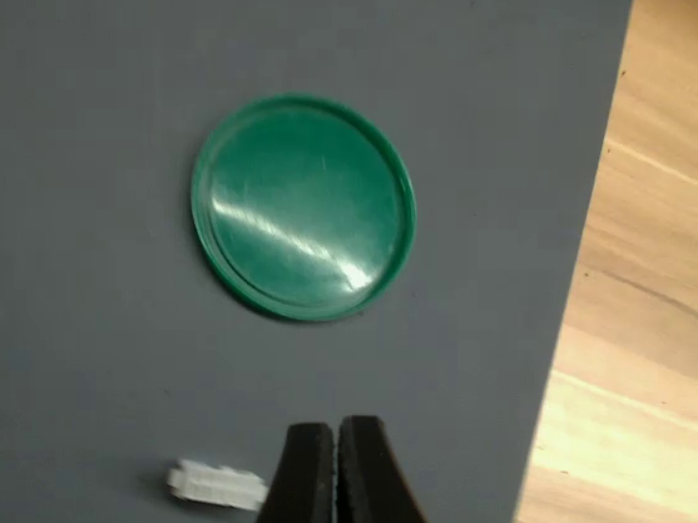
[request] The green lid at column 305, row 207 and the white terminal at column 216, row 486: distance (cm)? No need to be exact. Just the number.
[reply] 11
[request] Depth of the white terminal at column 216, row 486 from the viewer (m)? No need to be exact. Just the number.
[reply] 0.24
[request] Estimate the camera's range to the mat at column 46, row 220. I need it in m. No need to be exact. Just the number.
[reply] 0.26
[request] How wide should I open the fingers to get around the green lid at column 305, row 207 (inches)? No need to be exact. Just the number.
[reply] 3
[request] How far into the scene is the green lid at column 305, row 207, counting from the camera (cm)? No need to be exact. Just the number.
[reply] 28
